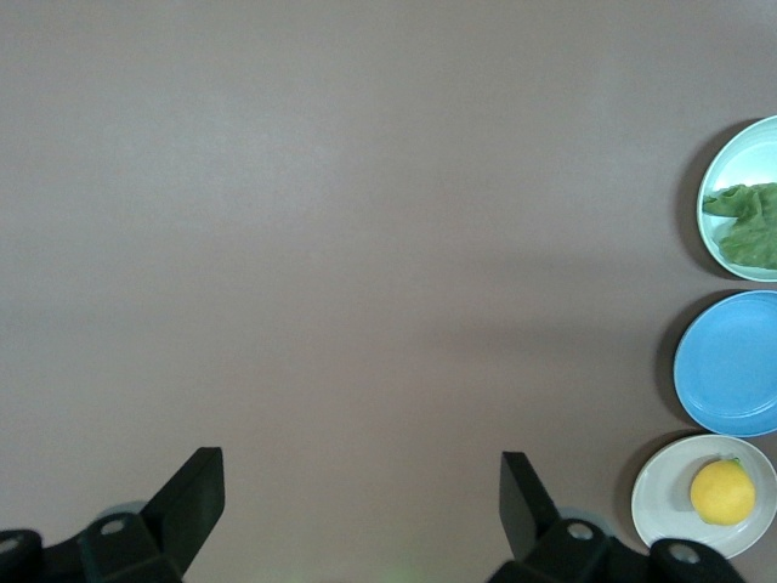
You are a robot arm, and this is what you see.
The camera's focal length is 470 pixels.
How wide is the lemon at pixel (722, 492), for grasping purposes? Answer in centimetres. About 7.8 cm across.
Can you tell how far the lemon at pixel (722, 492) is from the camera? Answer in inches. It's about 23.6 in away.
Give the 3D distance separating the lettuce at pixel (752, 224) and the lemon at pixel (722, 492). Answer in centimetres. roughly 34.2 cm
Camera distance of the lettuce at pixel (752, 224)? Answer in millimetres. It's roughly 566 mm from the lens.
